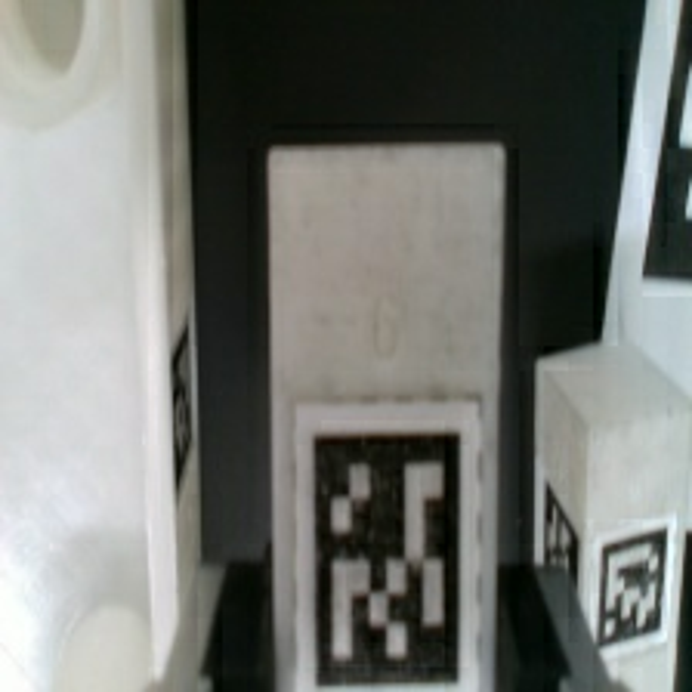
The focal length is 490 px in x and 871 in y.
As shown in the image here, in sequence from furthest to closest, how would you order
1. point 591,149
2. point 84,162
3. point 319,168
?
point 591,149
point 84,162
point 319,168

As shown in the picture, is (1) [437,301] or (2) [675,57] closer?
(1) [437,301]

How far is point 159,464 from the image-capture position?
11.4cm

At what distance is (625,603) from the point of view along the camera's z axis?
0.14m

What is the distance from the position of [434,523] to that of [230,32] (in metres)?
0.09

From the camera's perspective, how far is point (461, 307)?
0.233ft

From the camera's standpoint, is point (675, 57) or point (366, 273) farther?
point (675, 57)

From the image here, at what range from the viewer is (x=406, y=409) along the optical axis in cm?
7.2

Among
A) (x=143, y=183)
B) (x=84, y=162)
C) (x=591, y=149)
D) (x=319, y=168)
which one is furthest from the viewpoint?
(x=591, y=149)

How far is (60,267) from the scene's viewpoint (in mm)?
129

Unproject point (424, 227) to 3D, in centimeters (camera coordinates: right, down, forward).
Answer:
(1.1, -0.9, 7.0)

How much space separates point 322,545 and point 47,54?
98 millimetres

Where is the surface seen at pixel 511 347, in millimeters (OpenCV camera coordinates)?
(51, 1, 155)

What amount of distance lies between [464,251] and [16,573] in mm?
142

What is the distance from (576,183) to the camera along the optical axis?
14.8cm

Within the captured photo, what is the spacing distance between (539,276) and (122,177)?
0.12 metres

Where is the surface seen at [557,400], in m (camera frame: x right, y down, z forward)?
(0.061, 0.010, 0.145)

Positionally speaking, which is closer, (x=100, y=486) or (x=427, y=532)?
(x=427, y=532)

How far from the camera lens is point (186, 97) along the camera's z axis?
5.06 inches

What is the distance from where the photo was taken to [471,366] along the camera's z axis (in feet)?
0.23

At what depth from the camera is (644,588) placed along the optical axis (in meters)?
0.14

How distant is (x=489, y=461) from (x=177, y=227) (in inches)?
3.31

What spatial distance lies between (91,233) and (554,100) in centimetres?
13.0
